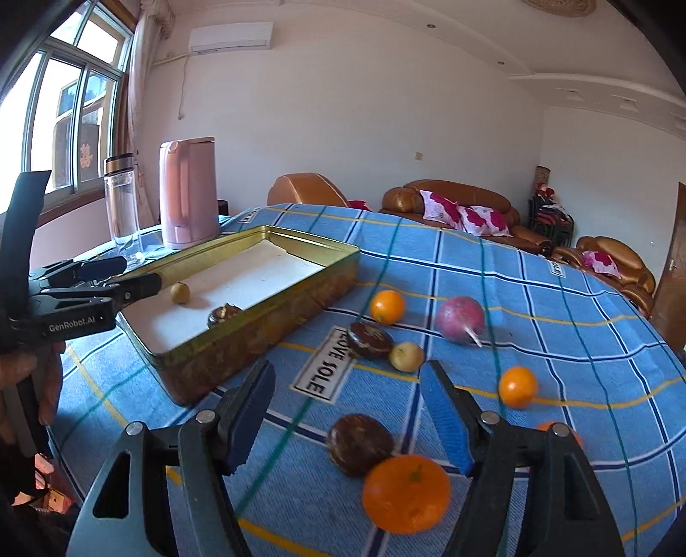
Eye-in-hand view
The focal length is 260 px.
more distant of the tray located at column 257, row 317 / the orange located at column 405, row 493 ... The tray.
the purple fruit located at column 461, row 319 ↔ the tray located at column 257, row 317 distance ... 0.19 m.
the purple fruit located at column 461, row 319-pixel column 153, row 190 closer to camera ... The purple fruit located at column 461, row 319.
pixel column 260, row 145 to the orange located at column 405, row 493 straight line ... 2.60 m.
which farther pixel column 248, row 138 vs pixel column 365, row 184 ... Pixel column 365, row 184.
